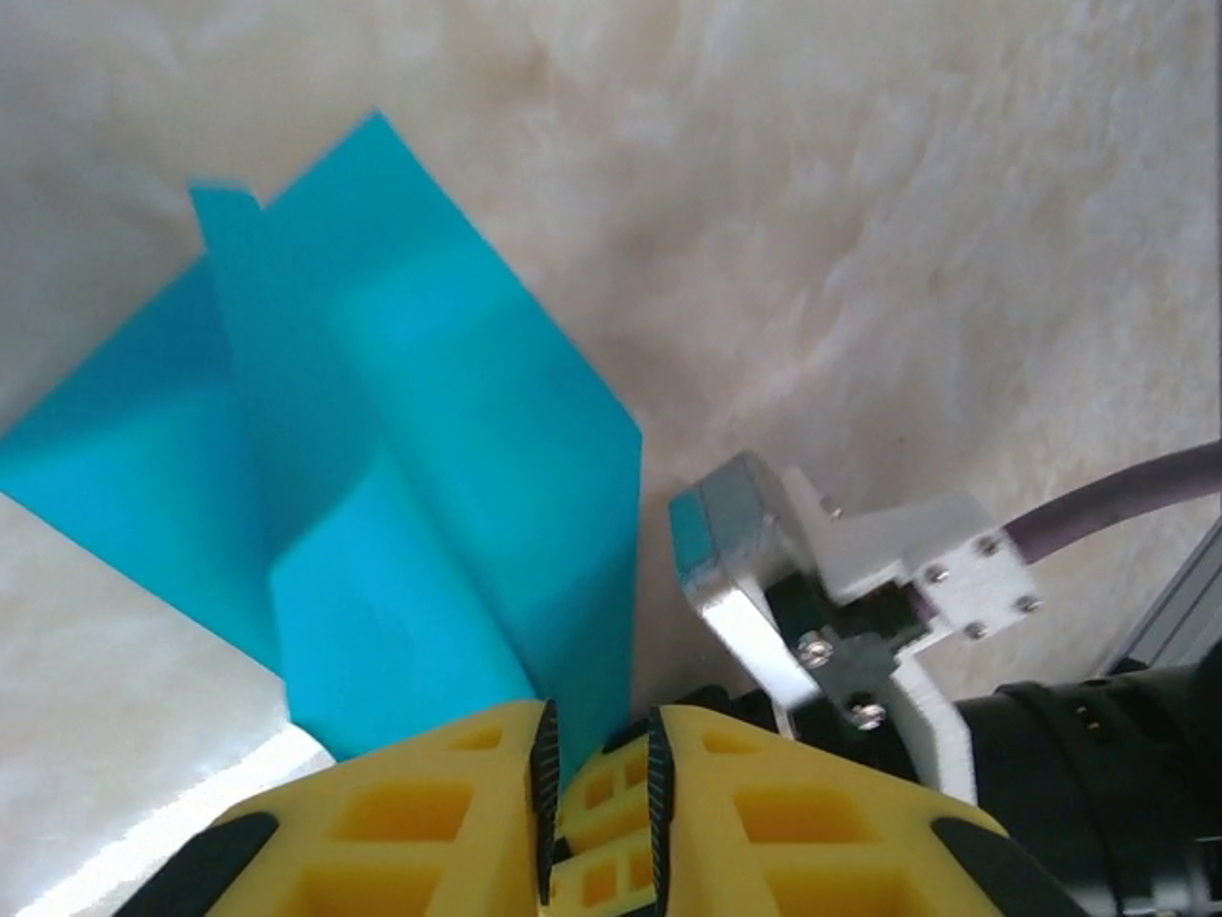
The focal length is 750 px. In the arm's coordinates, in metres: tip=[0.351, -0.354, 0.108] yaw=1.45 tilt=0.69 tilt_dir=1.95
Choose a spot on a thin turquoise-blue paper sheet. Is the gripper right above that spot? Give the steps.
Thin turquoise-blue paper sheet: at (340, 447)
Spot straight below the gripper: (372, 576)
Offset right in the image ~ -0.005 m
Offset up in the image ~ 0.029 m
Image right, in the arm's axes = (cos(yaw), sin(yaw)) = (cos(1.45), sin(1.45)) = (0.121, 0.993)
Image up, in the arm's axes = (-sin(yaw), cos(yaw)) = (-0.993, 0.121)
Move = offset right * image right + offset up * image up = -0.005 * (0.121, 0.993) + 0.029 * (-0.993, 0.121) = (-0.029, -0.001) m
Target = tip + move = (0.351, -0.354) + (-0.029, -0.001) = (0.322, -0.355) m
Distance to move = sqrt((-0.029)**2 + (-0.001)**2) = 0.029 m
Lined up (within 0.02 m)? 0.029 >= 0.02, so no
